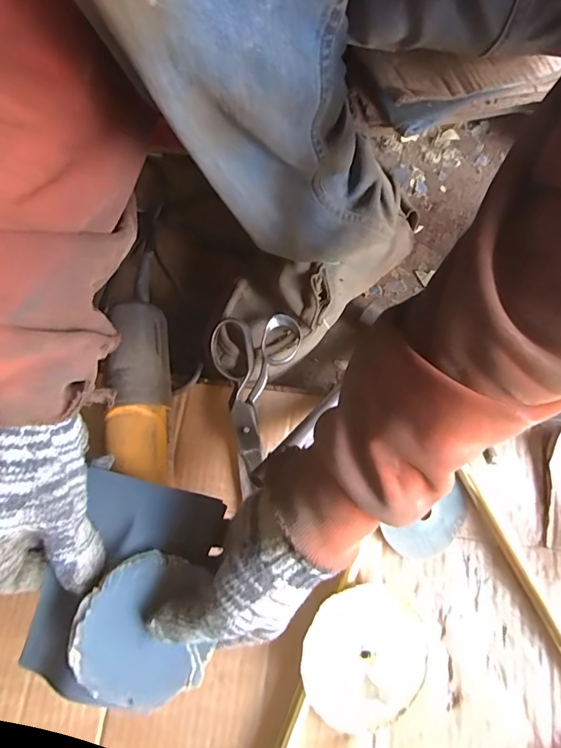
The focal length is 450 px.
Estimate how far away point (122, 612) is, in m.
0.30
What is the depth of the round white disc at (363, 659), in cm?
37.7
